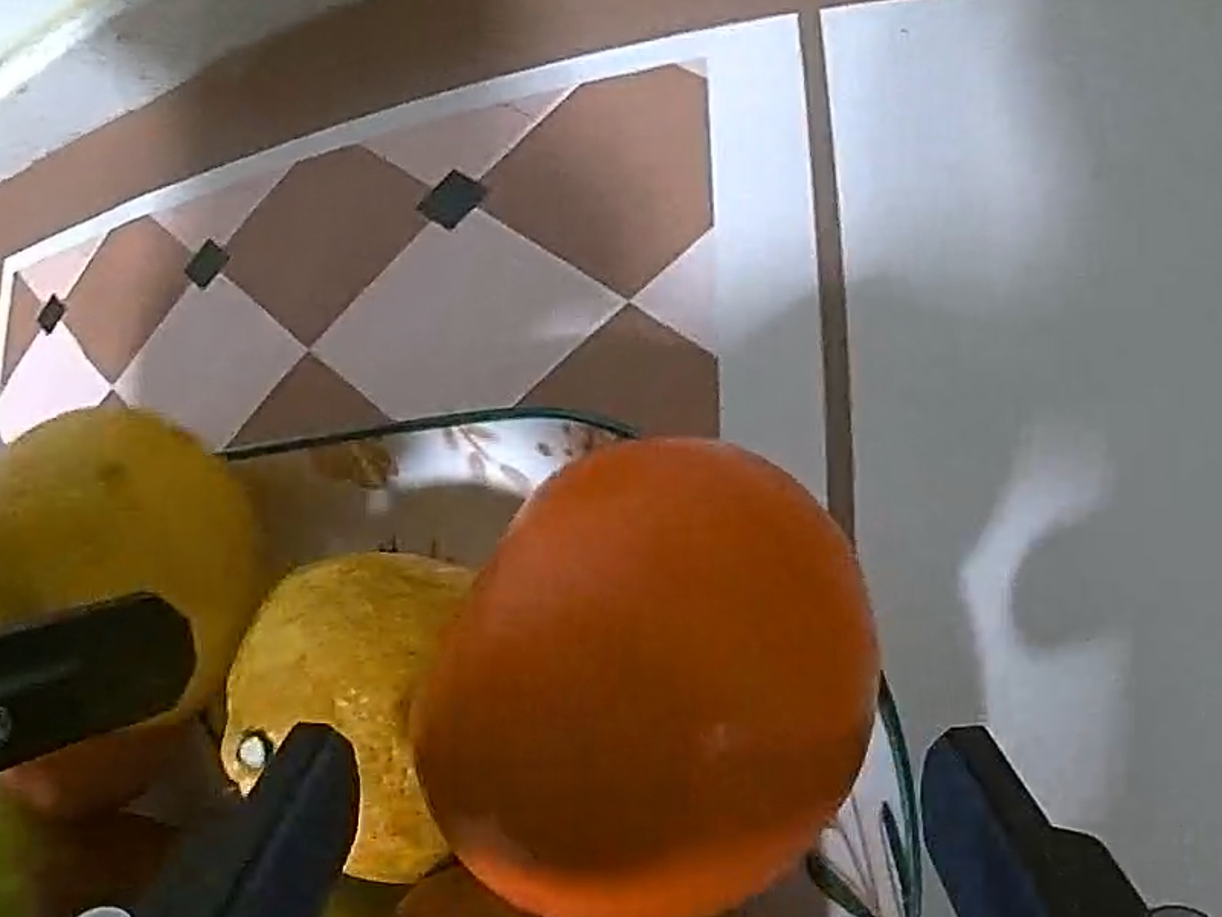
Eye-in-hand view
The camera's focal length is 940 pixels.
Would the centre of the photo get closer to the fruit plate near (426, 484) if the fruit plate near (426, 484) were nudged slightly rightward? yes
Bucketing x into two bins where bin 0 is the right half, which does the part of the fruit plate near (426, 484) fall in, column 0 or column 1? column 1
